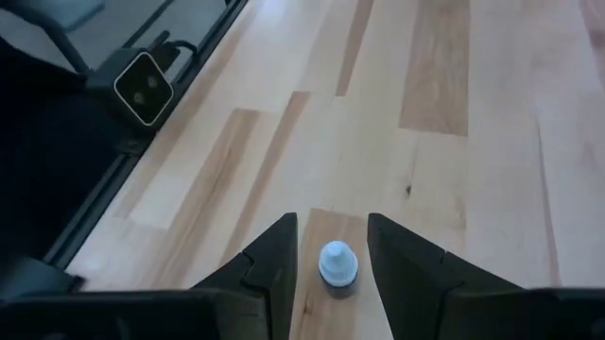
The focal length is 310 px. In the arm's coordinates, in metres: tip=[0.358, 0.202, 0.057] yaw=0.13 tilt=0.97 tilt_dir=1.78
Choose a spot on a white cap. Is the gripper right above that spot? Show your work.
White cap: pixel (337, 266)
Spot straight below the gripper: (334, 252)
Gap right in the picture ≈ 0.000 m
Gap up in the picture ≈ -0.005 m
Picture right, in the arm's axes = (cos(yaw), sin(yaw)) = (cos(0.13), sin(0.13)) = (0.992, 0.130)
Picture up, in the arm's axes = (-sin(yaw), cos(yaw)) = (-0.130, 0.992)
Move = gap right × picture right + gap up × picture up = 0.000 × (0.992, 0.130) + (-0.005) × (-0.130, 0.992) = (0.001, -0.005) m
Target = tip + move = (0.358, 0.202) + (0.001, -0.005) = (0.359, 0.197) m
Distance to move = √(0.001² + (-0.005)²) = 0.005 m
Lined up (within 0.02 m)? 0.005 < 0.02, so yes
